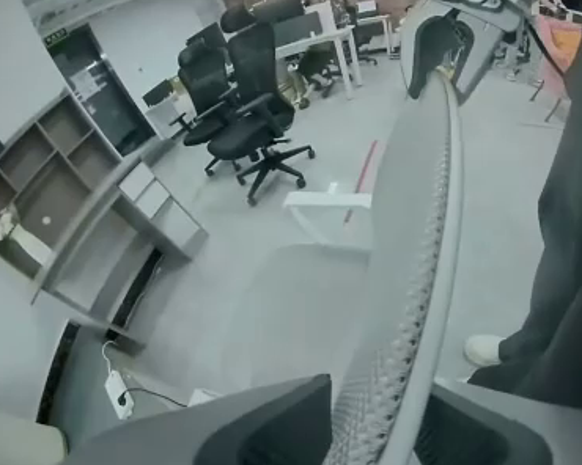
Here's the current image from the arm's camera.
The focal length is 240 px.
What's the distance to the spot at pixel (504, 107) from the camera position in metres? Format: JSON -> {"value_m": 1.57}
is the spot at pixel (184, 217) closer than 0.67m to the camera
Format: JSON -> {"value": false}
please estimate depth for the spot at pixel (241, 88)
Give it in metres. Format: JSON -> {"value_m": 1.71}
Tell me how far into the scene the spot at pixel (362, 82) sits, measured from the camera. Give it in metres. Format: JSON -> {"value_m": 3.01}
I need the actual distance from the spot at pixel (241, 88) to the spot at pixel (246, 135), not the on-screen one. Give it in metres. Format: JSON -> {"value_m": 0.47}
I need to know which is nearer the camera, the spot at pixel (268, 99) or the spot at pixel (372, 124). Format: JSON -> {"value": "spot at pixel (268, 99)"}
At what distance from the camera does the spot at pixel (246, 135) appear in metres? Format: JSON -> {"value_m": 1.56}
What's the length of the vector from the spot at pixel (268, 99) to the spot at pixel (184, 217) in metres? Format: JSON -> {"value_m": 0.91}
